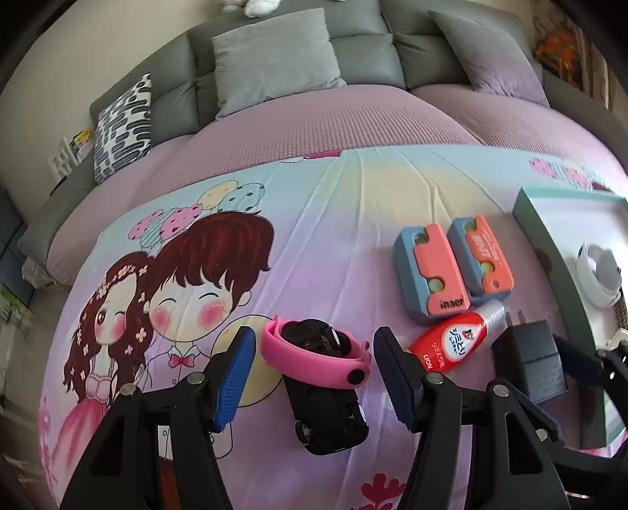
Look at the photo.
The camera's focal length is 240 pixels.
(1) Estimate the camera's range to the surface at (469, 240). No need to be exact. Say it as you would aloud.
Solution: one hundred forty-six millimetres
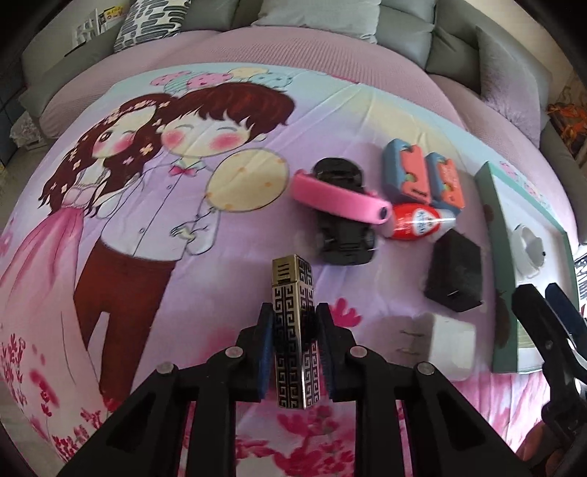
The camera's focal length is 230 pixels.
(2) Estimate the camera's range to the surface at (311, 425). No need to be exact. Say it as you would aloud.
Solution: one hundred millimetres
